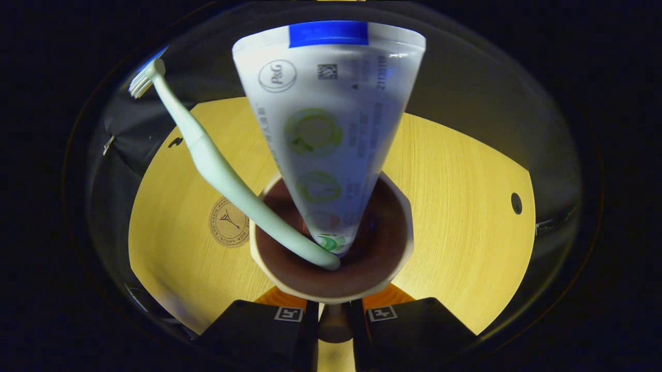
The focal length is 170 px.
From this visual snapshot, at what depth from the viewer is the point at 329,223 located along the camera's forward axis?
0.255ft

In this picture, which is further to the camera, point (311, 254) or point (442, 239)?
point (442, 239)

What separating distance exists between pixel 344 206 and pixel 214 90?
0.513 meters

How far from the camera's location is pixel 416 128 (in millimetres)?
263

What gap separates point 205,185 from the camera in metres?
0.237

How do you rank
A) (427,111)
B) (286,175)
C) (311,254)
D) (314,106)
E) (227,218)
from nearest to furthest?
(314,106), (286,175), (311,254), (227,218), (427,111)

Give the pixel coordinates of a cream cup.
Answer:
[377,258]

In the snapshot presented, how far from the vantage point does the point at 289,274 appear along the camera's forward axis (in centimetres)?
8.2

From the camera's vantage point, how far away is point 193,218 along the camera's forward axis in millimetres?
214

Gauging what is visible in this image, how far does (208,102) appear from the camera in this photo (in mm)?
352

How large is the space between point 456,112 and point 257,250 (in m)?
0.361

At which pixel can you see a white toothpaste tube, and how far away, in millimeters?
(331, 129), 42 millimeters

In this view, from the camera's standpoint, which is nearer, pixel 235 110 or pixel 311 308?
pixel 311 308

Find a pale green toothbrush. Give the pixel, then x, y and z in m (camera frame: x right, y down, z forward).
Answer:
[217,170], at (-0.047, -0.009, 0.056)

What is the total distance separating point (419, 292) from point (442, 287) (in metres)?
0.040

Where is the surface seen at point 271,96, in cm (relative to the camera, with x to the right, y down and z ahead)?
(-1.6, -2.8, 3.5)

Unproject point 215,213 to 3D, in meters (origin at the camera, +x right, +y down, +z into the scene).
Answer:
(-0.186, 0.042, 0.217)

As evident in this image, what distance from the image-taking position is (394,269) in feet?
0.240

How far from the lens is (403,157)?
240mm

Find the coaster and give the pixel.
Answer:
[229,222]

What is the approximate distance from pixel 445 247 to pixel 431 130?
239 millimetres
